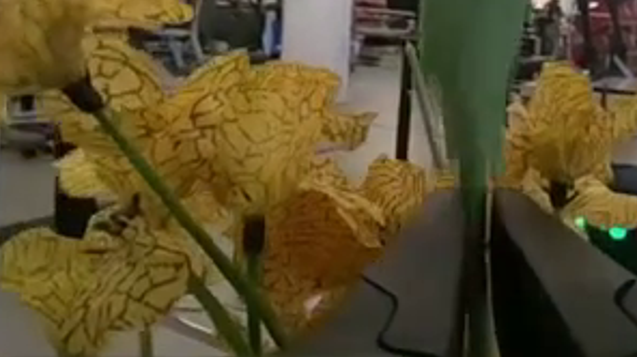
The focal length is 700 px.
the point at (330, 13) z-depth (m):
4.5
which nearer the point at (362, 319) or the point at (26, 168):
point at (362, 319)
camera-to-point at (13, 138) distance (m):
4.3
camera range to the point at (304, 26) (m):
4.6
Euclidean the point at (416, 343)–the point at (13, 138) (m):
4.6
